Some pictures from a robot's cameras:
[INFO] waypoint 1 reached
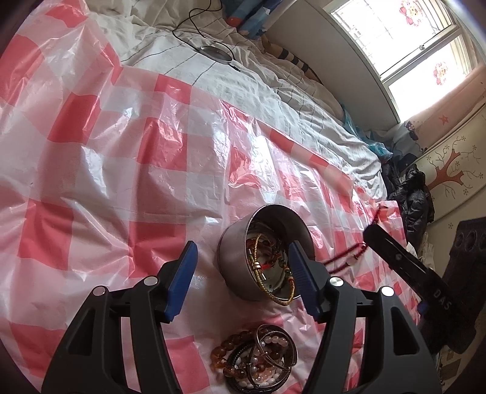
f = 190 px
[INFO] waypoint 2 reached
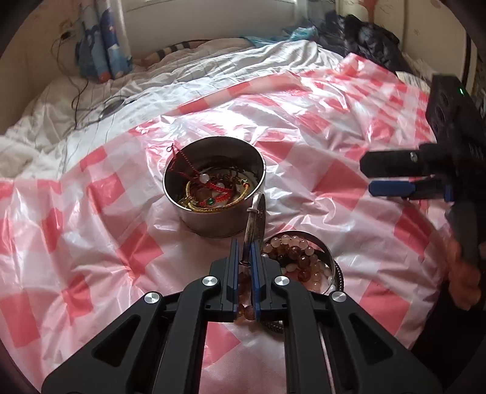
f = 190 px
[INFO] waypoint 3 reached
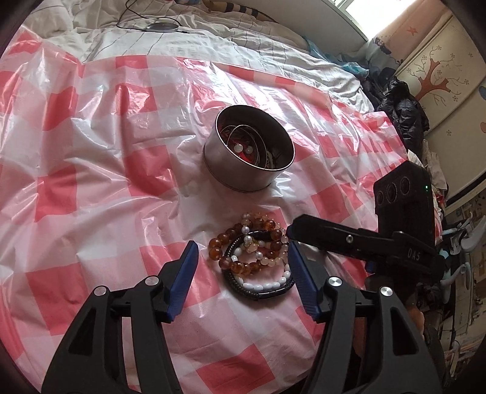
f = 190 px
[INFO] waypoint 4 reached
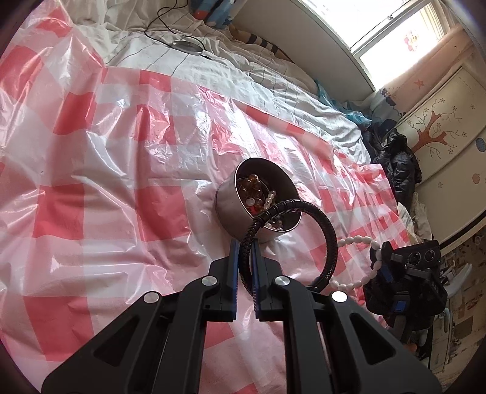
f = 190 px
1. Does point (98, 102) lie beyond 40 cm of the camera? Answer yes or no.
No.
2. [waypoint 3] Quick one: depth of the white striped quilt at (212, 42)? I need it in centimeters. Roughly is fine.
41 cm.
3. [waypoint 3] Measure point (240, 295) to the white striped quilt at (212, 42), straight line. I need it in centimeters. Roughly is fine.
61 cm.
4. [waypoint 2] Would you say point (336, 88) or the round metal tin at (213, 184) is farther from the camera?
Point (336, 88).
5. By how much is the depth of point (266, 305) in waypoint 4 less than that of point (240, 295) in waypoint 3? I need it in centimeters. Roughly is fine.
8 cm.
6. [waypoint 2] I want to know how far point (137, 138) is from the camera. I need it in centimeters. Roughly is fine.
28 cm.
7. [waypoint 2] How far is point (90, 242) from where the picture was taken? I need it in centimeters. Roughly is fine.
16 cm.
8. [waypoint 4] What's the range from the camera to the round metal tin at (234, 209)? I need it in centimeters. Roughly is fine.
19 cm.
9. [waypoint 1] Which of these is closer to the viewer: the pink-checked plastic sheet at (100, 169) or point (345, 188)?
The pink-checked plastic sheet at (100, 169).
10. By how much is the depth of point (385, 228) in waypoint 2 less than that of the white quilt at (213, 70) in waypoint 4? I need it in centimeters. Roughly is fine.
24 cm.
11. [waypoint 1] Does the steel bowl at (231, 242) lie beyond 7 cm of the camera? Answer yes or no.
Yes.
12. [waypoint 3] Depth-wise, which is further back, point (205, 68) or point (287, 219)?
Point (205, 68).
